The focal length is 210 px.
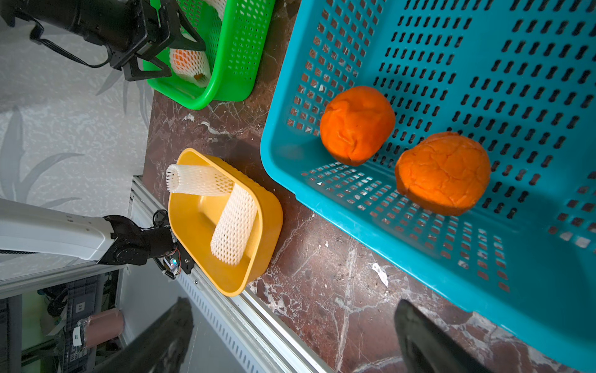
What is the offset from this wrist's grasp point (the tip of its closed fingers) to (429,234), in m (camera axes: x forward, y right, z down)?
(0.065, 0.105, -0.017)

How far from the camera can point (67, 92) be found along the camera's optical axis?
523 mm

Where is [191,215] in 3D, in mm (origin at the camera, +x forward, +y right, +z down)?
(443, -210, 55)

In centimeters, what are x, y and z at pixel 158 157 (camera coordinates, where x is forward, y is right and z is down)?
(58.8, -37.2, -7.9)

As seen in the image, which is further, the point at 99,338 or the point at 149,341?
the point at 99,338

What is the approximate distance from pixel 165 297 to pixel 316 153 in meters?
0.575

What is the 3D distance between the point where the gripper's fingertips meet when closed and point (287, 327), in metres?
0.281

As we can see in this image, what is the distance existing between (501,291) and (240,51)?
0.361 m

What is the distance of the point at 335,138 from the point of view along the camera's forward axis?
0.687 ft

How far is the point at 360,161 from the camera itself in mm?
214

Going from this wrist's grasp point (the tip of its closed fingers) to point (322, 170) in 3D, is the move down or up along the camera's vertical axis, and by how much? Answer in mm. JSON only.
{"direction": "up", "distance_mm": 68}

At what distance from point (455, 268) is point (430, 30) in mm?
217

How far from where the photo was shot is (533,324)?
10.8 centimetres

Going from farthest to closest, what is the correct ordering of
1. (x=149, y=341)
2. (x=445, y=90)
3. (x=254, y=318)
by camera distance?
(x=254, y=318) → (x=445, y=90) → (x=149, y=341)

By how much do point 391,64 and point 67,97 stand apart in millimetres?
738

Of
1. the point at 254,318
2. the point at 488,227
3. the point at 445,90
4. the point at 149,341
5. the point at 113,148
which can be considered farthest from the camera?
the point at 113,148

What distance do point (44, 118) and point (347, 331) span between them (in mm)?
789

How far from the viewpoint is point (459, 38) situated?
20.3cm

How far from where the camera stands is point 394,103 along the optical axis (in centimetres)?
23.6

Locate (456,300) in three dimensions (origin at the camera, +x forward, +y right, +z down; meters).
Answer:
(0.126, 0.100, 0.063)

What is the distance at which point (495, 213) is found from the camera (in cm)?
19.0

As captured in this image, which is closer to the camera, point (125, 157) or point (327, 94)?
point (327, 94)

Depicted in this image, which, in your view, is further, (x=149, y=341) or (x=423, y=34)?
(x=423, y=34)

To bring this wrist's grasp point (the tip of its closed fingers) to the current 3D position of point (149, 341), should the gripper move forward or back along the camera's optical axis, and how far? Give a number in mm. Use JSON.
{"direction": "back", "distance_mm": 25}

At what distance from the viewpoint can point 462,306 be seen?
12.5cm

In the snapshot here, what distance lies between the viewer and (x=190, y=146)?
0.492 meters

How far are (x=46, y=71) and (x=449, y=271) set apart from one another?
816mm
